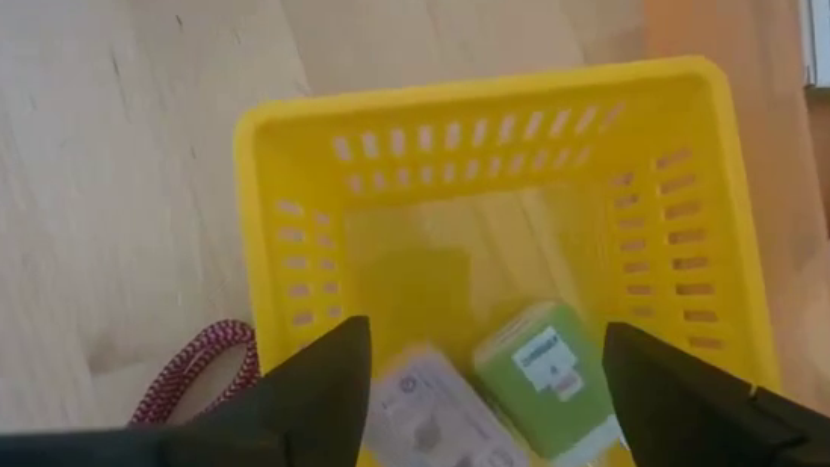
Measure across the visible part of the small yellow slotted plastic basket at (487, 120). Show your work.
Real size ≈ 11.0 cm
Opposite edges: (250, 274), (749, 221)
Size in the image = √((749 - 250)² + (274 - 221)²) = 502 px
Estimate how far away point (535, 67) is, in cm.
16.9
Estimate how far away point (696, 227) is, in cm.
12.6
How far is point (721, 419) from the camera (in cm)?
6.5
